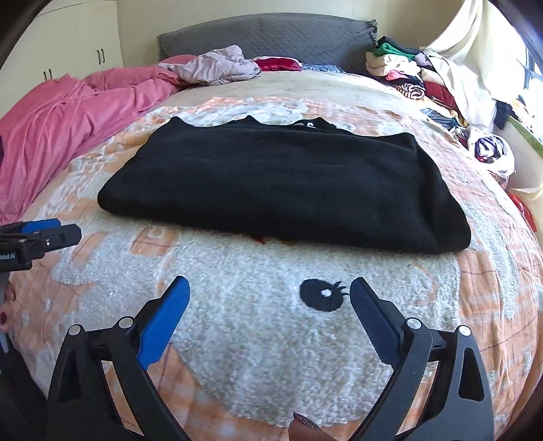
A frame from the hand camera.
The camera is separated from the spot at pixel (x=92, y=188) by 25 centimetres.
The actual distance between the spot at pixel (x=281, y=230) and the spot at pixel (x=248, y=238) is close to 3 centimetres.
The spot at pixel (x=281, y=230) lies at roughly 16 centimetres from the camera.
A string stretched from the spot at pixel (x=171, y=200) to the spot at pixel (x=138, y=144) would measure 28 centimetres.
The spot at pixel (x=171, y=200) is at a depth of 17 centimetres.
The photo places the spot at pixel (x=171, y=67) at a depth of 79 centimetres.
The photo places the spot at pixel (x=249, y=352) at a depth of 10 centimetres.
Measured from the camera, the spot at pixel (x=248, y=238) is 17 centimetres away.
